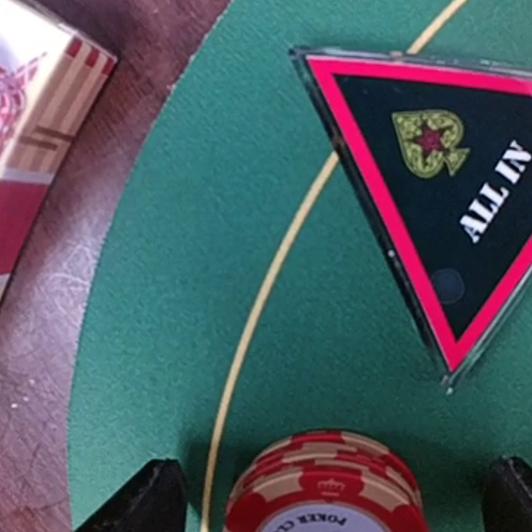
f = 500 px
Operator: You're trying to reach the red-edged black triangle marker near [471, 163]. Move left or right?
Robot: right
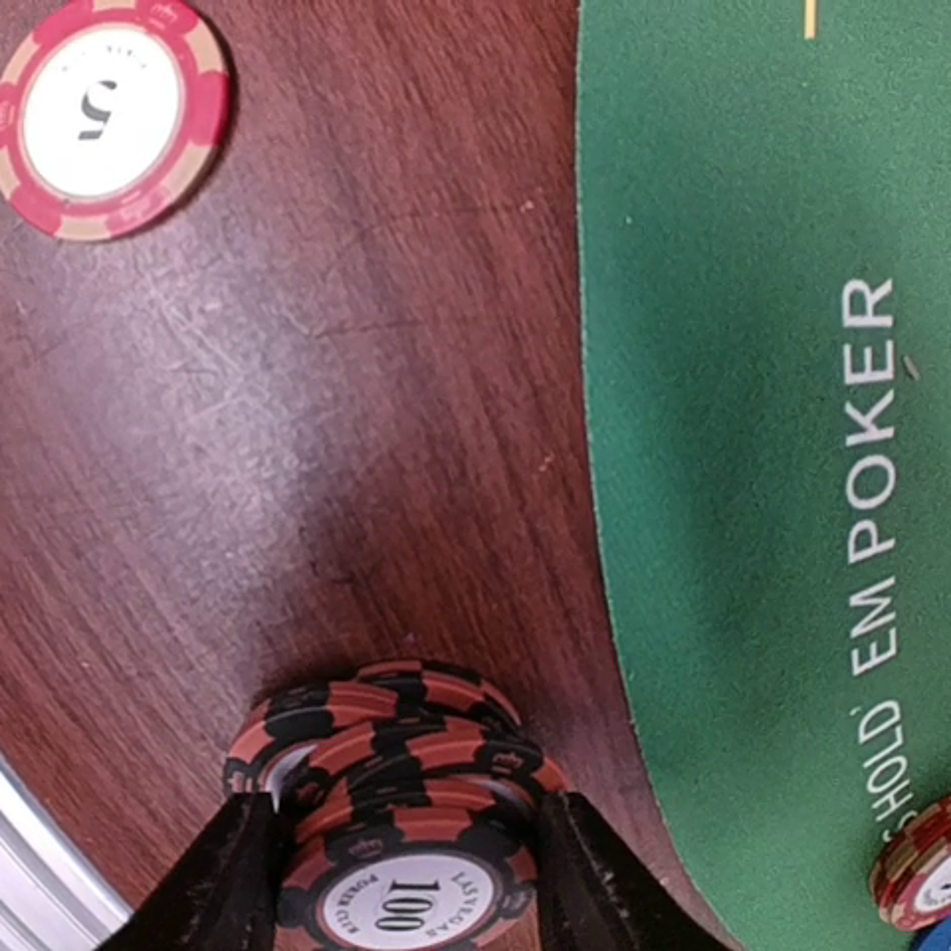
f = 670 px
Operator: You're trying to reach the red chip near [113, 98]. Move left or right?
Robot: left
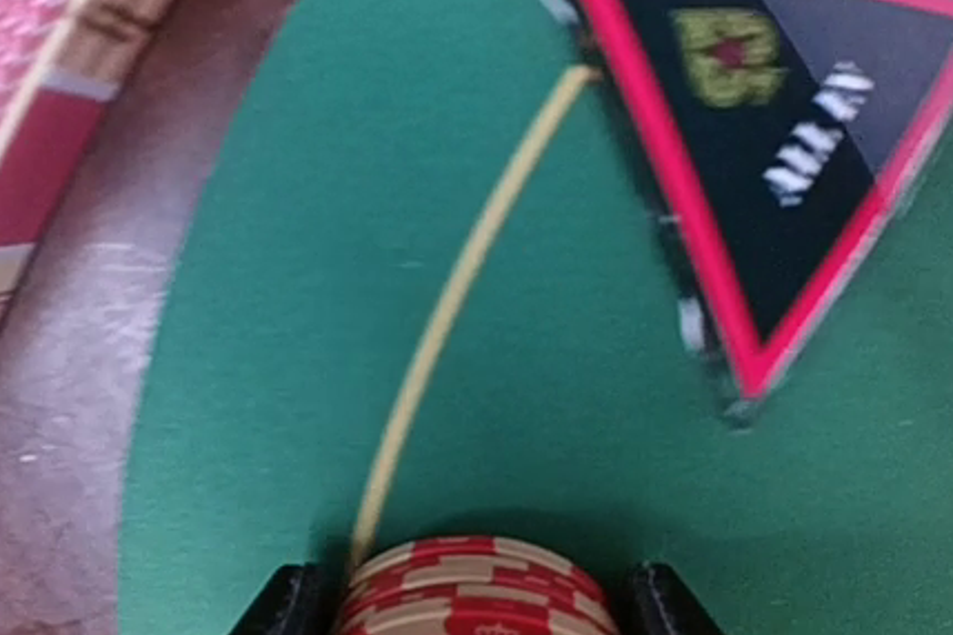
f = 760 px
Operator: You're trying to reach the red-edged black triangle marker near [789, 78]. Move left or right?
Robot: right
